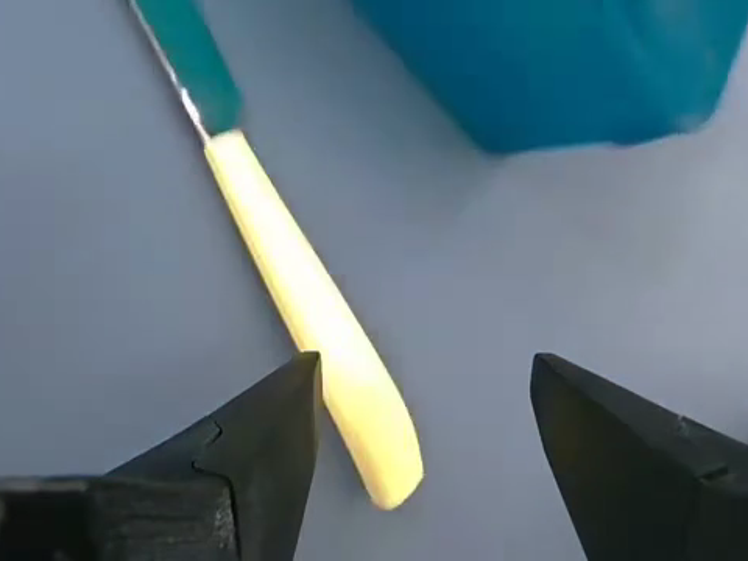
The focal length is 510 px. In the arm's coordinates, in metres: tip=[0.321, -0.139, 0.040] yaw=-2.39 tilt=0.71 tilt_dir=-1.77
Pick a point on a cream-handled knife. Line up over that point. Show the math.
Cream-handled knife: pixel (309, 312)
Going straight down, the gripper lands at: (370, 363)
Error right in the image ≈ -0.015 m
Error up in the image ≈ 0.012 m
Image right, in the arm's axes = (cos(yaw), sin(yaw)) = (cos(-2.39), sin(-2.39)) = (-0.731, -0.683)
Image up, in the arm's axes = (-sin(yaw), cos(yaw)) = (0.683, -0.731)
Move = error right * image right + error up * image up = -0.015 * (-0.731, -0.683) + 0.012 * (0.683, -0.731) = (0.019, 0.001) m
Target = tip + move = (0.321, -0.139) + (0.019, 0.001) = (0.340, -0.138) m
Distance to move = sqrt(0.019^2 + 0.001^2) = 0.019 m
Already lined up (within 0.02 m)? 0.019 < 0.02, so yes
